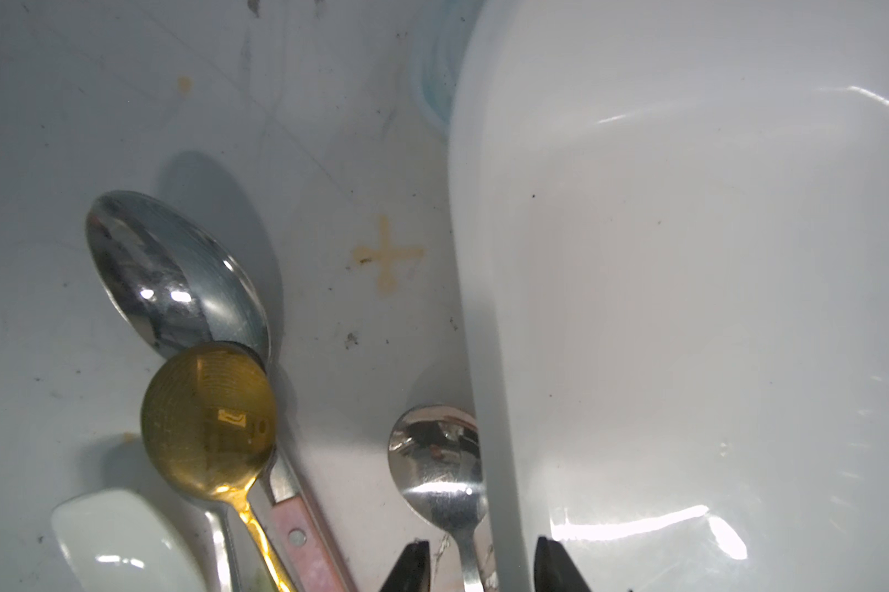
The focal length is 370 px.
To point right at the gold spoon at pixel 209,409, I need to shift 86 millimetres left and 15 millimetres up.
The silver spoon at pixel 433,445 sits 27 millimetres from the gripper's fingertips.
The z-distance from the camera to the gold spoon at pixel 209,409 is 116 millimetres.
